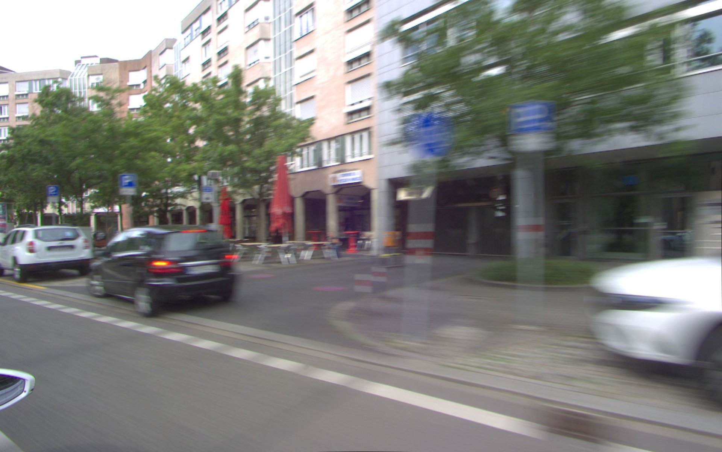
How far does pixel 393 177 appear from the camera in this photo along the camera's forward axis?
17979 millimetres

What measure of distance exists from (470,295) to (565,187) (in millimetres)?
11759

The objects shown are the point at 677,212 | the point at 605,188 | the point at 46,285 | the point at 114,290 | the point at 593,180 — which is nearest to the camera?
the point at 114,290

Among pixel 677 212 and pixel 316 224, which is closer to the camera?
pixel 677 212

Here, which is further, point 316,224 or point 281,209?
point 316,224

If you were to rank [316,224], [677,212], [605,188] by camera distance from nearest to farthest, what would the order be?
[605,188], [677,212], [316,224]

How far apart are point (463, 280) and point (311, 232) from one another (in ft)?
44.1

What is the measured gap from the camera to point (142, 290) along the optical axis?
6680 mm

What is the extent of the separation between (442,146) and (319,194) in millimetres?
19482

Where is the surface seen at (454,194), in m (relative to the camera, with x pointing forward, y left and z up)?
(23.29, -5.89, 2.29)

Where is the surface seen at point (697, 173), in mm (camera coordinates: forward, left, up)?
(17405, -15842, 2688)

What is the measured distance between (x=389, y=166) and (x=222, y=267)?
12241 millimetres

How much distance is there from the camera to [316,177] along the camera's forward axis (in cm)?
2234

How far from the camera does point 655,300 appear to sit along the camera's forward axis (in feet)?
10.9

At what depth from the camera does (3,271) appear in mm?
12487

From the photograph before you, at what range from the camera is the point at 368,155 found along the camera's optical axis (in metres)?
20.0

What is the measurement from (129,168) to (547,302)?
1478 cm

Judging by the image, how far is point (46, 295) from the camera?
8761 mm

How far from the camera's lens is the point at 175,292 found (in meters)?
6.51

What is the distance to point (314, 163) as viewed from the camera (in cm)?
2334

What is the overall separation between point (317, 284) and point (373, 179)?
33.5ft

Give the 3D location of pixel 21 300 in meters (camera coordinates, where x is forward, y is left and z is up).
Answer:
(8.03, 7.38, -1.42)

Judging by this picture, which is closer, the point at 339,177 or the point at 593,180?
the point at 593,180
